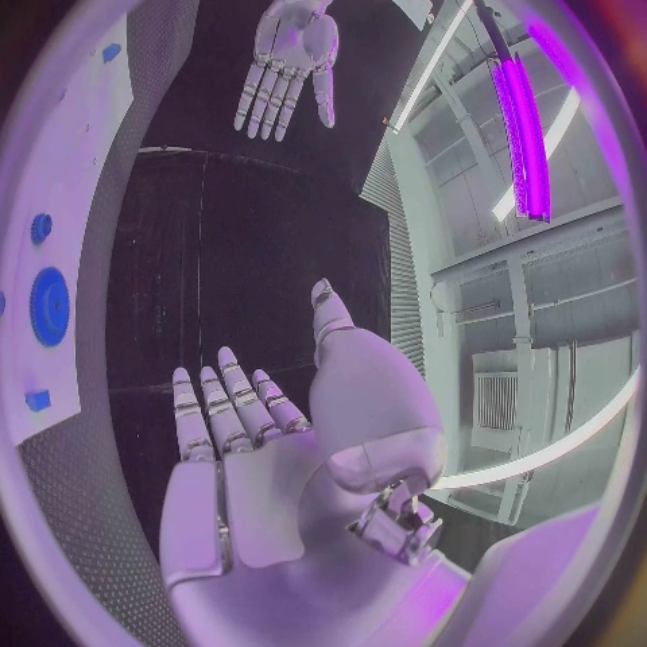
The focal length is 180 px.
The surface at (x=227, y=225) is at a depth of 70.6cm.
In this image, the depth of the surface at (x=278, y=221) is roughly 82.3cm.
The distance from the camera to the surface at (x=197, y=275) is 66.1cm.
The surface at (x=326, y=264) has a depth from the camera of 95.3cm.
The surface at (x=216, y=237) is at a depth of 68.7cm.
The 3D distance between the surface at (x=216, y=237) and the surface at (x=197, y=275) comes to 15.5cm.
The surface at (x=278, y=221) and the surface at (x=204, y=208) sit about 35.5cm from each other.
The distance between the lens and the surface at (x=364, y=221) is 105.0cm.
